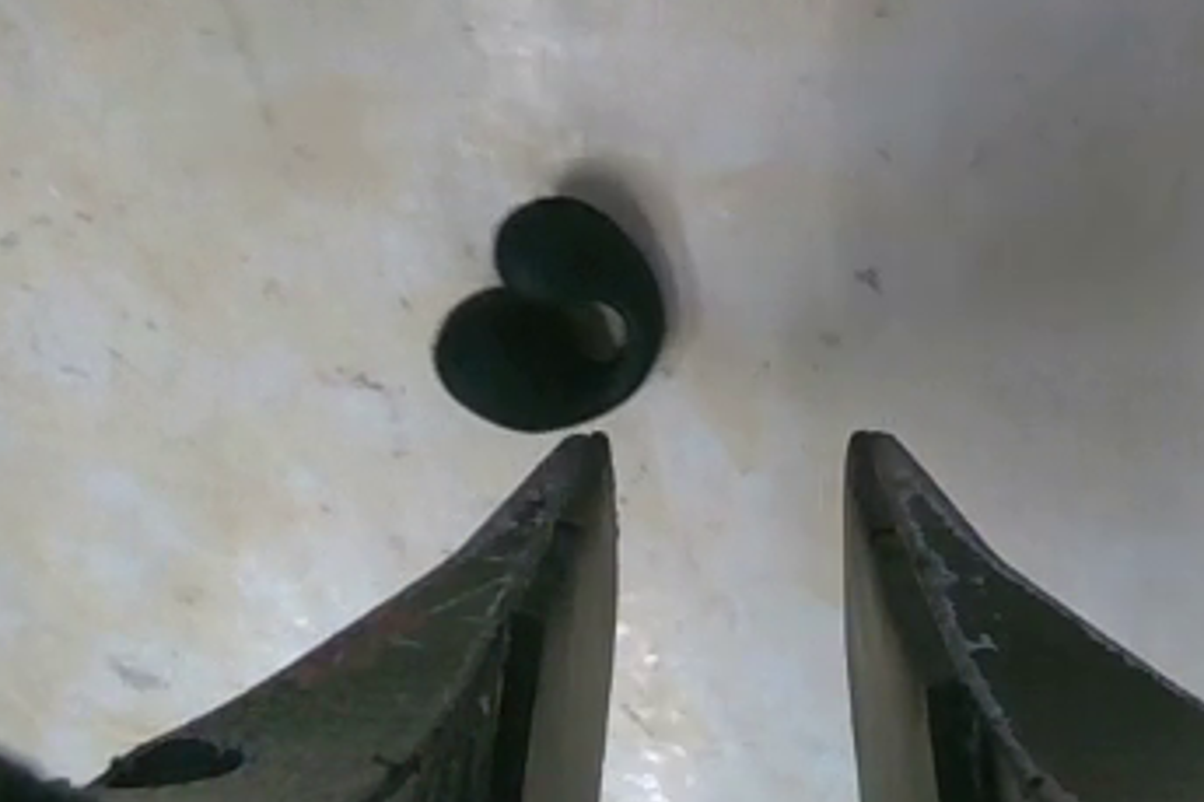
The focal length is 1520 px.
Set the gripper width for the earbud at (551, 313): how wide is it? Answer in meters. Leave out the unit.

0.020

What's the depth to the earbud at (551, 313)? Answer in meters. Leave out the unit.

0.169

